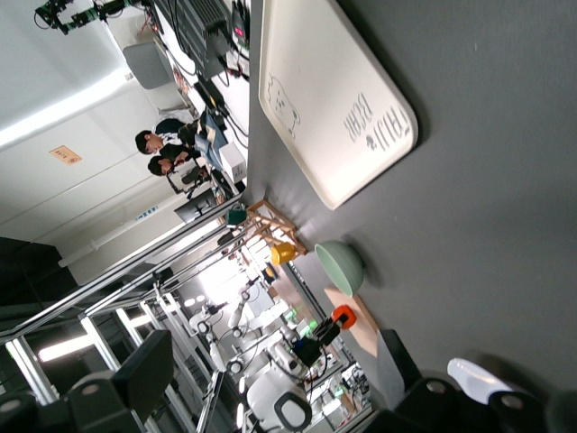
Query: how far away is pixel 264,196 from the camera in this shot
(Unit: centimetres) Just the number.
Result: 131.9
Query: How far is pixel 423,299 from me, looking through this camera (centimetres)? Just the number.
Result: 55.7
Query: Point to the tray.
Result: 329,103
